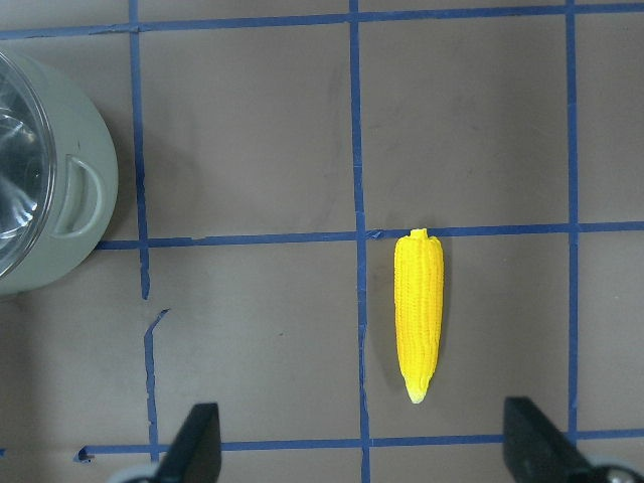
Prompt: Could you estimate how far point column 245, row 131 is from the camera?
1: 0.251 meters
2: 0.516 meters
3: 0.360 meters
4: 0.740 meters
Response: 2

Prompt: Please determine how far apart point column 423, row 375 and point column 166, row 20 are.
1: 0.279 meters
2: 0.816 meters
3: 0.163 meters
4: 0.477 meters
Response: 4

Prompt: What's the depth to point column 423, row 375?
1: 0.503 meters
2: 0.236 meters
Response: 1

Prompt: Distance of point column 442, row 376 relative to point column 245, row 131?
1: 0.186 meters
2: 0.354 meters
Response: 2

Prompt: Tell me the distance from the viewpoint to point column 97, row 281.
1: 0.528 meters
2: 0.365 meters
Response: 1

Prompt: how far is point column 602, row 272 from point column 507, row 16 in real life
1: 0.044 meters
2: 0.158 meters
3: 0.300 meters
4: 0.083 meters
Response: 3

Prompt: What's the camera's distance to point column 507, row 16?
1: 0.505 meters
2: 0.976 meters
3: 1.886 meters
Response: 1

